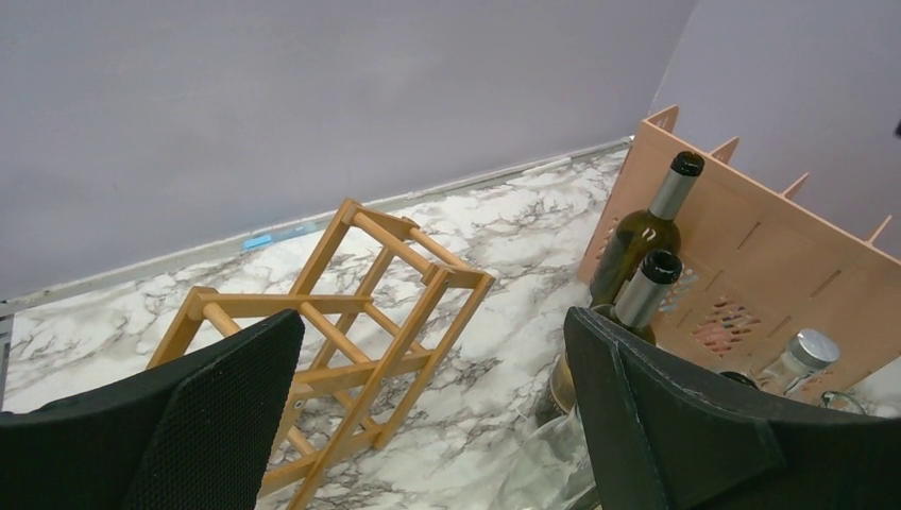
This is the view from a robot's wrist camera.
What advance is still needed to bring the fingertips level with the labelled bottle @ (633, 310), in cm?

12.8 centimetres

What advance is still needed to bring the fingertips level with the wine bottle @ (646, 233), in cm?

26.0 centimetres

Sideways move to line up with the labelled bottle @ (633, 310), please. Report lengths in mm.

right by 155 millimetres

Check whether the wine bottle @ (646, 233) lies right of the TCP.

yes

